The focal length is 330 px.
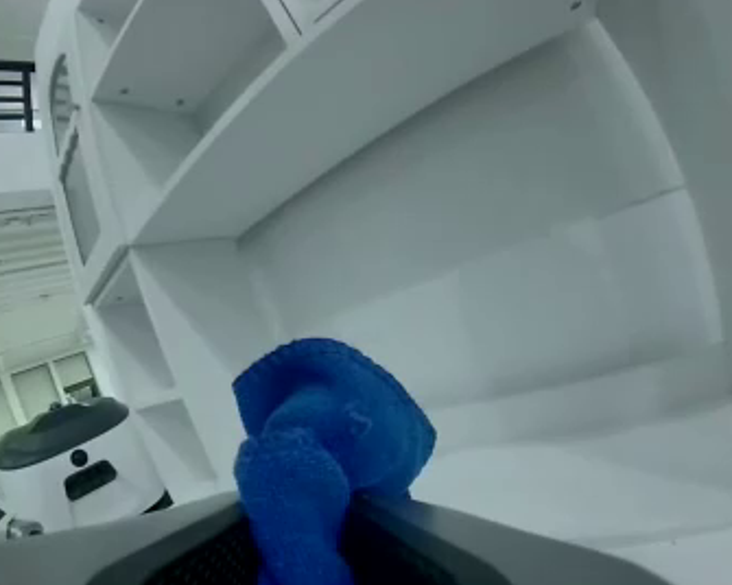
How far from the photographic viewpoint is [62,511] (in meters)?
0.569

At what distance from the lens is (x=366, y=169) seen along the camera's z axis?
1.731 ft

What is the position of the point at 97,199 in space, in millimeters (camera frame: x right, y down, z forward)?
(-458, -176, 457)

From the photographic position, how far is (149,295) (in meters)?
0.452

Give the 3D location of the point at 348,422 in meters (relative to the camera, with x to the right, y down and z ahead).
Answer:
(-0.005, 0.039, 0.093)

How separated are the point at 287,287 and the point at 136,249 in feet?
0.957

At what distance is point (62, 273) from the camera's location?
246.6 centimetres

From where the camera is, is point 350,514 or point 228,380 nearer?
point 350,514

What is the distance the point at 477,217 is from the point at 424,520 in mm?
447

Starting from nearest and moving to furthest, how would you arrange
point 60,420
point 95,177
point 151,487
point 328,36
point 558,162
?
point 328,36
point 558,162
point 95,177
point 60,420
point 151,487

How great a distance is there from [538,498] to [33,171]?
2516 mm

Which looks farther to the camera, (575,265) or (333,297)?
(333,297)

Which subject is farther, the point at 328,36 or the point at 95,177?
the point at 95,177

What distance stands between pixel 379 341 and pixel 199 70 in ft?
2.073

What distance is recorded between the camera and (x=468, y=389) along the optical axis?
0.503 m

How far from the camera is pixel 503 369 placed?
476 mm

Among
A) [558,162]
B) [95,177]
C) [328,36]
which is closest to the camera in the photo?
[328,36]

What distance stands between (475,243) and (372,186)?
0.184 m

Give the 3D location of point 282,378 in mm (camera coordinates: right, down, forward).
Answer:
(-26, 28, 101)

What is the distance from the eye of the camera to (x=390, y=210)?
52.4 centimetres

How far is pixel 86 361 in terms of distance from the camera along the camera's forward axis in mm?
4305

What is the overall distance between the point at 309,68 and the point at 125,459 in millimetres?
1145

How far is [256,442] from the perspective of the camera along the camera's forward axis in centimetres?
7.7
